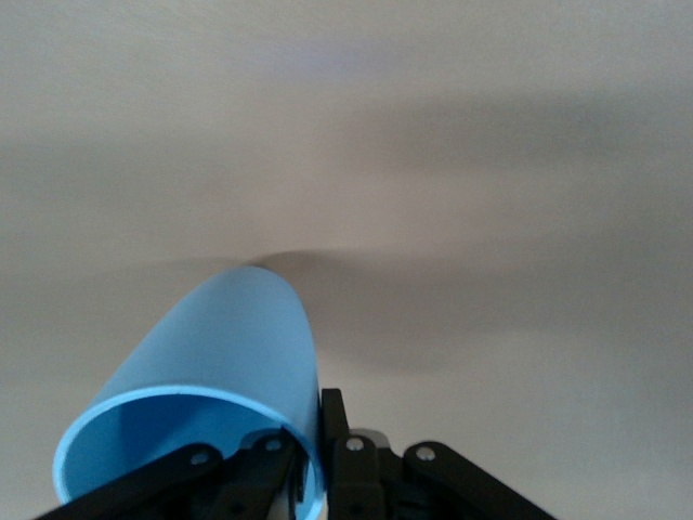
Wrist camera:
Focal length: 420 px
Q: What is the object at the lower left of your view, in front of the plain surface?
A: A light blue cup
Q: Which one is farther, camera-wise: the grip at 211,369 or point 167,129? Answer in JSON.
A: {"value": "point 167,129"}
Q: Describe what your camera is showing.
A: A black gripper holds a light blue cup by its side, with its open end facing the camera, against a plain, pale grayish-beige surface with soft shadows.
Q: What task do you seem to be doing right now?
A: Gripping and moving a cup
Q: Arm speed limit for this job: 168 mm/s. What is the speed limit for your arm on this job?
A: 168 mm/s
